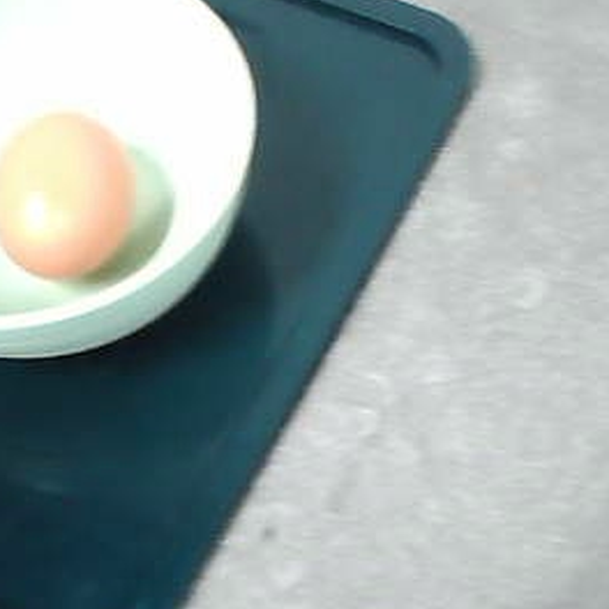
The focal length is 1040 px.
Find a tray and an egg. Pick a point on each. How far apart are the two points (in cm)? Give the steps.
Tray: pixel (40, 506), depth ≈ 31.1 cm
Egg: pixel (61, 201), depth ≈ 30.9 cm
Offset across the image ≈ 9.1 cm
Depth offset = 31.1 - 30.9 = 0.2 cm
Straight-line distance = √(offset across the image² + depth offset²) = √(9.1² + 0.2²) = 9.1 cm
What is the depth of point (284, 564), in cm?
30.5
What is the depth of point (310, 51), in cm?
38.2
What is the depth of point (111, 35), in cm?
32.5
